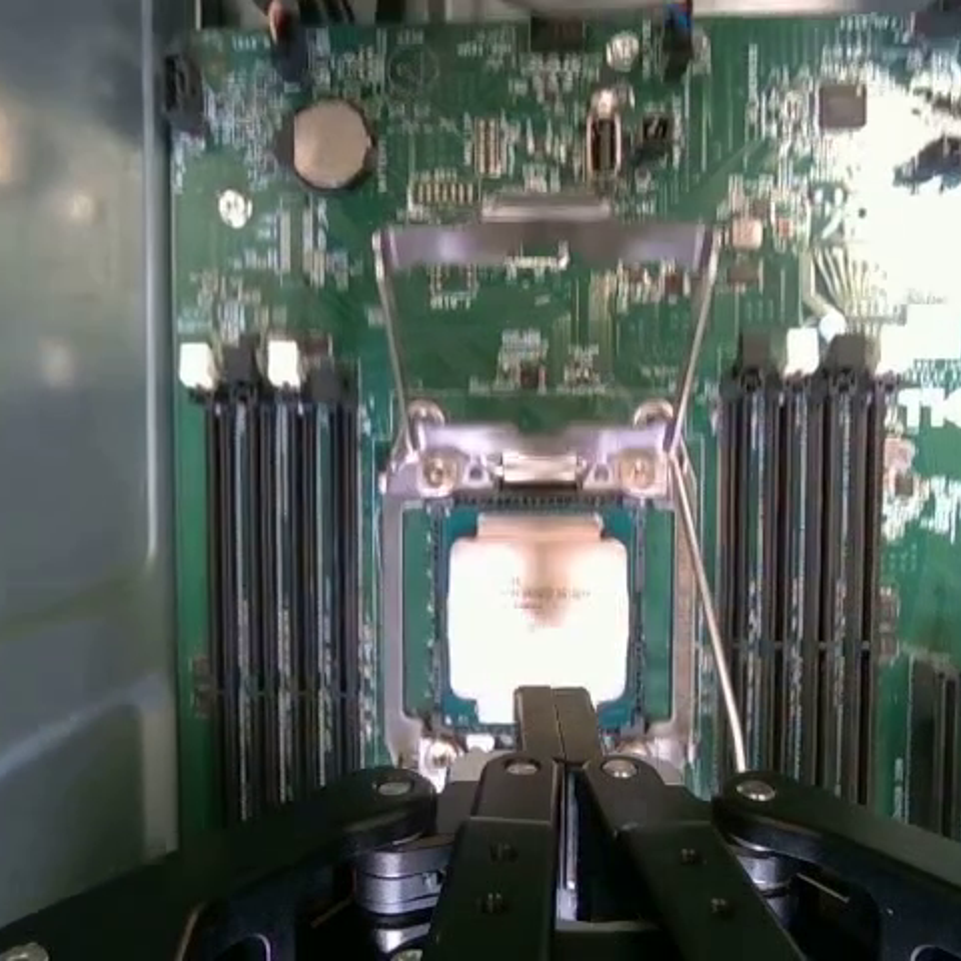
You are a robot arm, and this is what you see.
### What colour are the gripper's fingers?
Black

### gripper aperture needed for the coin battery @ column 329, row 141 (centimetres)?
I'd say 2.0cm.

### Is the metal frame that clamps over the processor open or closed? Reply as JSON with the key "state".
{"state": "open"}

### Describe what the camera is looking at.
The camera looks down on a computer motherboard with a processor sitting in its socket and banks of long memory slots on both sides. A black gripper reaches in from the bottom, with its fingertips together over the lower edge of the processor. A smooth grey metal surface runs down the left side.

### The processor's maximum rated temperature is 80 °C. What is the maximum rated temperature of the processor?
The processor's maximum rated temperature is 80 °C.

